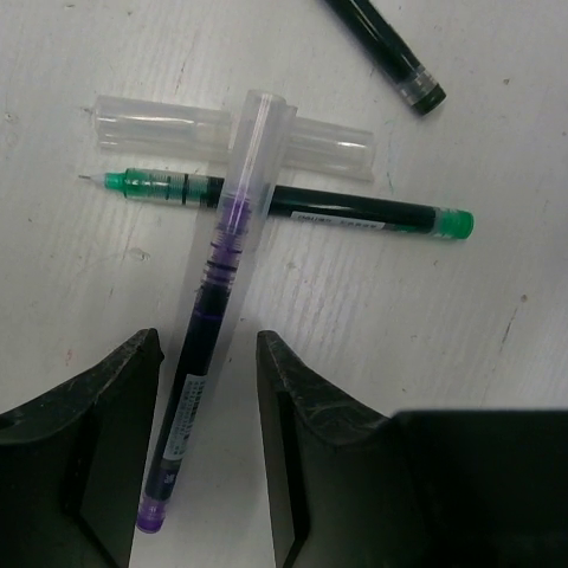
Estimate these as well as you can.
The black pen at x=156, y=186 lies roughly 0.051 m from the fingertips.
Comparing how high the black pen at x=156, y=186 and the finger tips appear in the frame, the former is higher.
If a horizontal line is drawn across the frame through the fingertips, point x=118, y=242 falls above it.
